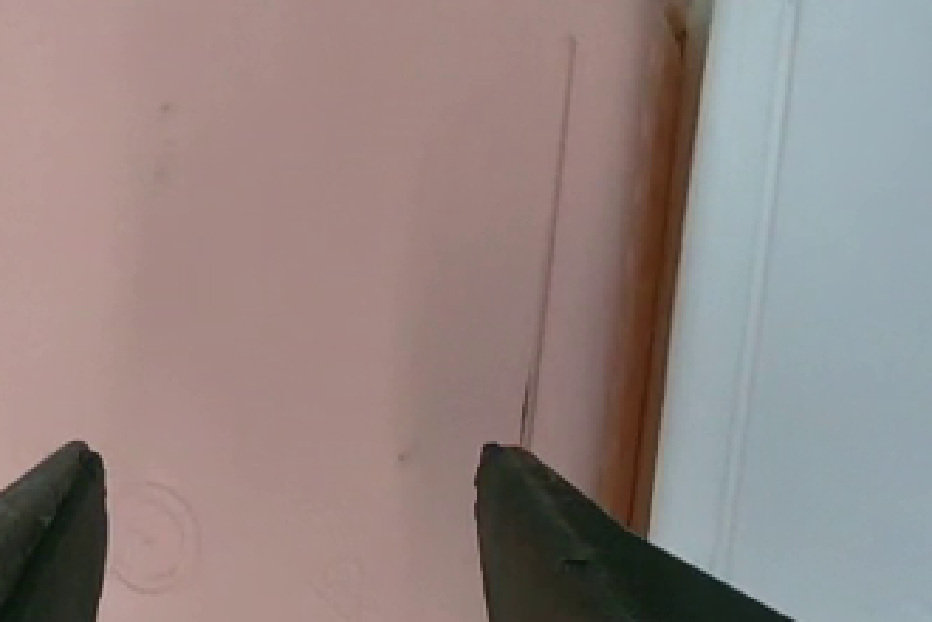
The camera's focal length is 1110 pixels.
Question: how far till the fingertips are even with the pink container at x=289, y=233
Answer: Estimated 8.6 cm.

